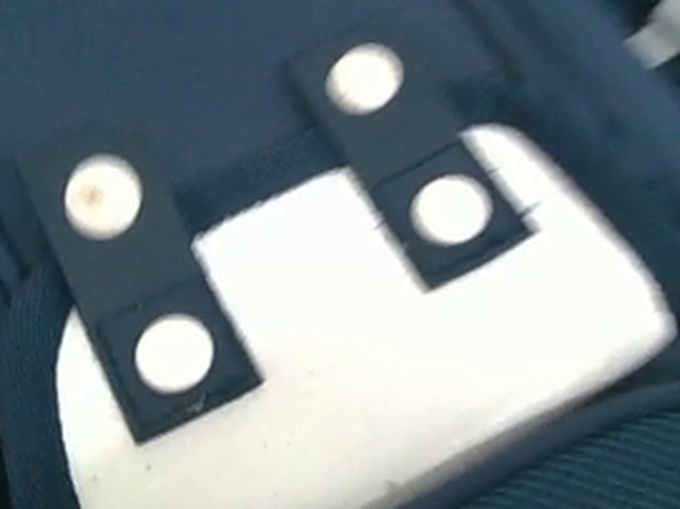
Question: What depth does the camera see the surface at (136,402) at? Round it. Tell me briefly.
Answer: About 0.18 meters from the camera.

Question: Let me know the depth of the surface at (605,226). Round it. Tell me briefly.
Answer: Close to 0.20 meters.

Question: what depth is the surface at (666,457) at
Round it. Tell me briefly.
Answer: 0.18 meters from the camera.

Question: Estimate depth: the surface at (503,407). Round it. Tell me briefly.
Answer: 0.19 meters, roughly.

